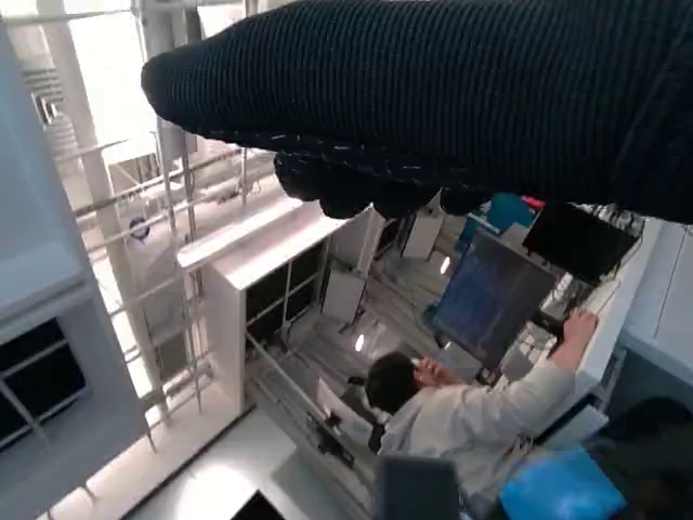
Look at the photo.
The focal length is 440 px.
Could you estimate how far the spot at pixel (366, 75) is from the camera? [metres] Tell me briefly.
Answer:
Roughly 0.067 meters from the viewpoint.
Can you tell how far the spot at pixel (386, 36) is from the camera? [metres] Answer in a sentence.
Answer:
I'd estimate 0.066 meters.
The spot at pixel (362, 50) closer than the spot at pixel (454, 426)?
Answer:
yes
At what distance from the camera does the spot at pixel (452, 450) appear? [metres] Tell me briefly.
Answer:
Looks like 1.115 meters.
